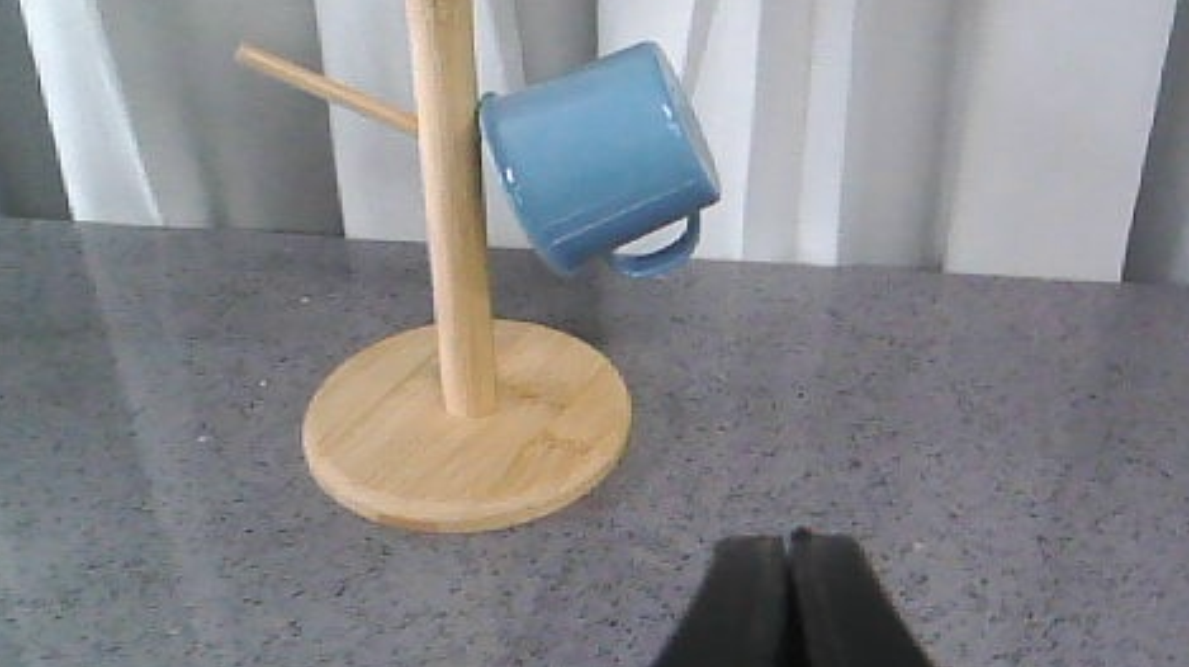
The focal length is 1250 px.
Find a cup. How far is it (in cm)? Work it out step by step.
Pixel: (602, 158)
Edge pixels: (514, 206), (704, 135)
Apparent span = sqrt((704 - 514)^2 + (206 - 135)^2) = 203 px
Real span ≈ 7.4 cm
Depth = focal length * real span / apparent span = 1250 * 7.4 / 203 = 45.6 cm
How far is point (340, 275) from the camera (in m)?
0.626
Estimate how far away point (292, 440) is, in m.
0.519
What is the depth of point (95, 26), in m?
0.584
